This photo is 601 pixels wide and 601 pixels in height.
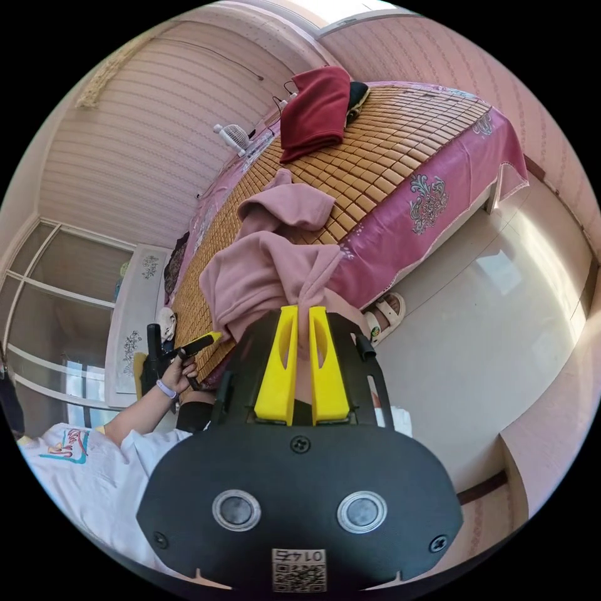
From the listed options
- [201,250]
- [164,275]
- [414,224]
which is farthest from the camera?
[164,275]

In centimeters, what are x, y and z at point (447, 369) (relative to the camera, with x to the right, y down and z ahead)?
(46.4, 20.1, 43.6)

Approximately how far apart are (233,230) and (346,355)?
60.1 centimetres

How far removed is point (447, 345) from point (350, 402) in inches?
23.80

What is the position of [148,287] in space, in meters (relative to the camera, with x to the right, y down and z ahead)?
(-1.527, -0.192, 1.333)

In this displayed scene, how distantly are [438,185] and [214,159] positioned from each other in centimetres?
191.0

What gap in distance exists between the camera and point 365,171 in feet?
0.77

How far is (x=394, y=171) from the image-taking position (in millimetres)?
199

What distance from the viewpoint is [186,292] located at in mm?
819

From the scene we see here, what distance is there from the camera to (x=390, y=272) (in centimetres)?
34.2

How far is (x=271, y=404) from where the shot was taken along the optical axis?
6.1 cm

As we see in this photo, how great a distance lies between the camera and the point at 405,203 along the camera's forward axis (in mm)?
217

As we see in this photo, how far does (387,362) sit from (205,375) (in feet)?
2.02

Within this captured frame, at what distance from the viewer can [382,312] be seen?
1.837 ft

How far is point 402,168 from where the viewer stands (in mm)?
190

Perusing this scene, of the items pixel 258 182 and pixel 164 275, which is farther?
pixel 164 275

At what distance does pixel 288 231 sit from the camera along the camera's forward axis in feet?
1.04

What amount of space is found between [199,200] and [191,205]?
0.11 metres

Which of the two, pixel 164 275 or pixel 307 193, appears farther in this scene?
pixel 164 275

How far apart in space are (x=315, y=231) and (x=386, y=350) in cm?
50.5

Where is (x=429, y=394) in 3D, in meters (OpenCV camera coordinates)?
(0.419, 0.290, 0.455)

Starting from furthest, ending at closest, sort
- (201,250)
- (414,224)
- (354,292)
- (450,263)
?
(201,250) → (450,263) → (354,292) → (414,224)

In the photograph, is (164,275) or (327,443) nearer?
(327,443)
